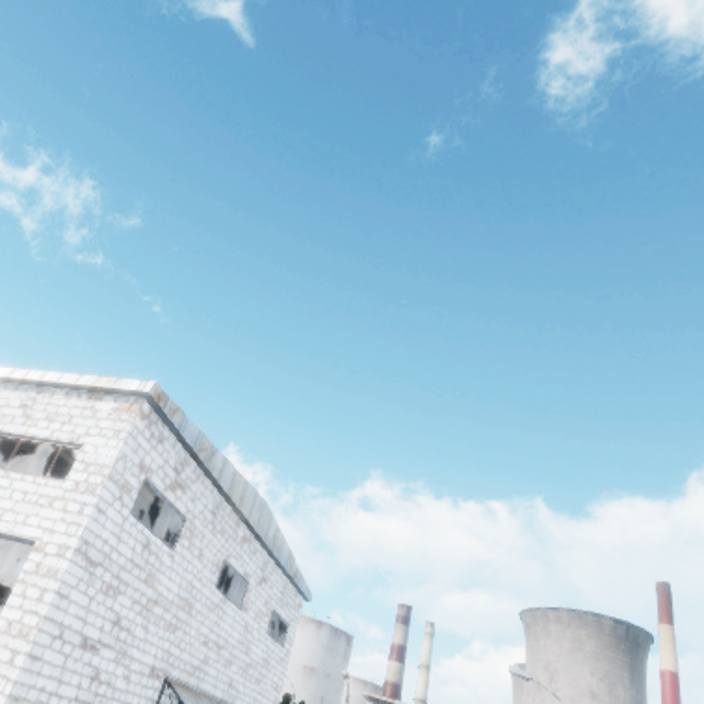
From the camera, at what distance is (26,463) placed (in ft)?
72.1

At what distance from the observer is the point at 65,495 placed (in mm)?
13203

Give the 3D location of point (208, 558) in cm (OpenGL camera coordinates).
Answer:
(-479, -686, -1879)

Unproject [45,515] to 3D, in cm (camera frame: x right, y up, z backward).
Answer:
(-727, -392, -1294)

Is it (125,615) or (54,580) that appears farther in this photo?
(125,615)

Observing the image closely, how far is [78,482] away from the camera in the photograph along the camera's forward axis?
13373 mm

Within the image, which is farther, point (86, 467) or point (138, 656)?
point (138, 656)

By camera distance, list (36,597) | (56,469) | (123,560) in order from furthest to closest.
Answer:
(56,469) → (123,560) → (36,597)

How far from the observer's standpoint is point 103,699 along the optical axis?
13.6 metres

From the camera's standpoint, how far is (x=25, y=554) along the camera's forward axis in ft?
106

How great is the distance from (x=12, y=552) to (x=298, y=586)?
1856cm

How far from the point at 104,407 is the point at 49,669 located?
241 inches

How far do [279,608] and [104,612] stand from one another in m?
13.5

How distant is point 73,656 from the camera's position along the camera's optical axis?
40.8 ft

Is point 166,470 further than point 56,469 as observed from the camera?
No

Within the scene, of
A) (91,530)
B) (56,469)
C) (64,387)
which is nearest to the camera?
(91,530)

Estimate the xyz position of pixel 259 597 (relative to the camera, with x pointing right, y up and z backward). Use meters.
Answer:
(-3.88, -9.99, -23.33)

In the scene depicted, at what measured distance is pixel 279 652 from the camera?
26.1m

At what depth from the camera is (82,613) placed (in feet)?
41.7

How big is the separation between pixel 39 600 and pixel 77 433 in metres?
4.16

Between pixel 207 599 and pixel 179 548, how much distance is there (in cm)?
305

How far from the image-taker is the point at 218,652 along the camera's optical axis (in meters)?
19.9

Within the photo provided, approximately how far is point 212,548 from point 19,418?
7.67m
